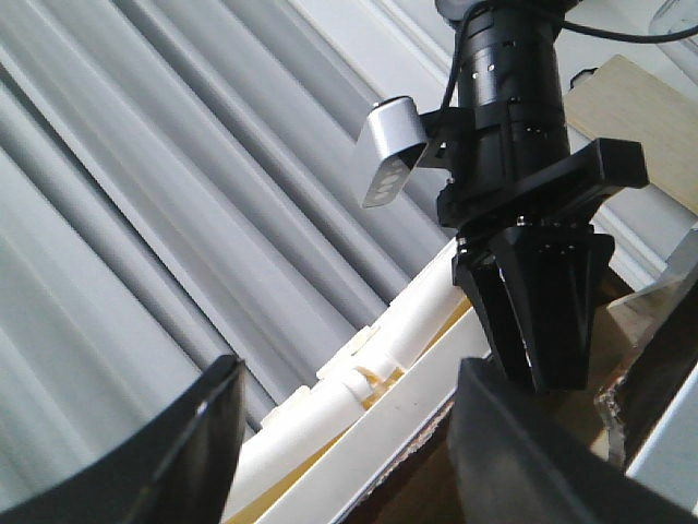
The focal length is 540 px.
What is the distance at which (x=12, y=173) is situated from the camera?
2.745 feet

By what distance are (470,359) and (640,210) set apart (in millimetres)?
1132

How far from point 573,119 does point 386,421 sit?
40.48 inches

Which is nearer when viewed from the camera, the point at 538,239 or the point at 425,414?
the point at 538,239

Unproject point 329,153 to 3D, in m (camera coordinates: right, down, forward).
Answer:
(-0.038, -0.165, 1.021)

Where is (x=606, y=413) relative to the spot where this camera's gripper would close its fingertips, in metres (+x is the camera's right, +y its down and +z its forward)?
(0.097, 0.032, 0.087)

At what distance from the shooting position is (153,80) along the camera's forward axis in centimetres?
97.3

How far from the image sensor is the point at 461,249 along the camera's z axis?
0.29m

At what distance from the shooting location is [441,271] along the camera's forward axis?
35.3 cm

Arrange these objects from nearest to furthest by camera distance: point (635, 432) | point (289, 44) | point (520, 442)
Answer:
point (520, 442), point (635, 432), point (289, 44)

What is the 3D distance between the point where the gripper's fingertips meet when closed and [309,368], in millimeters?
735

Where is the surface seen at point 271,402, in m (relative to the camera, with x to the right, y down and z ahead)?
(-0.113, 0.234, 0.778)

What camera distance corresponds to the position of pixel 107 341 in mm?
777

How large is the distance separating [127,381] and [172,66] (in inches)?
23.33

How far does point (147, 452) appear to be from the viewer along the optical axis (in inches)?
2.92

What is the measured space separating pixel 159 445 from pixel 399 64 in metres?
1.13

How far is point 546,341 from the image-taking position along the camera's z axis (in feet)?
0.77

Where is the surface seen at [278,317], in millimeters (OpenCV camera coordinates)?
(-113, 122, 852)

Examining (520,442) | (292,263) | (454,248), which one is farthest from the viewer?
(292,263)

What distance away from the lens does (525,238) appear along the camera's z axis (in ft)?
0.78

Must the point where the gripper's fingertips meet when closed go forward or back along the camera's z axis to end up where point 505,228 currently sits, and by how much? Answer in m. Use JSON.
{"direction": "forward", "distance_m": 0.129}

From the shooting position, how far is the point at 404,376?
1.018 ft

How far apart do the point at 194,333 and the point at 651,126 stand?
102.0 cm

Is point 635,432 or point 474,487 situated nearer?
point 474,487

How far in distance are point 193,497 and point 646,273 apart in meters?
1.11

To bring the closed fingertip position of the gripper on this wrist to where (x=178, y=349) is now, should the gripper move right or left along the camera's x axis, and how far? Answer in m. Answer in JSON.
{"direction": "left", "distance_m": 0.244}

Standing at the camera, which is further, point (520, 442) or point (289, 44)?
point (289, 44)
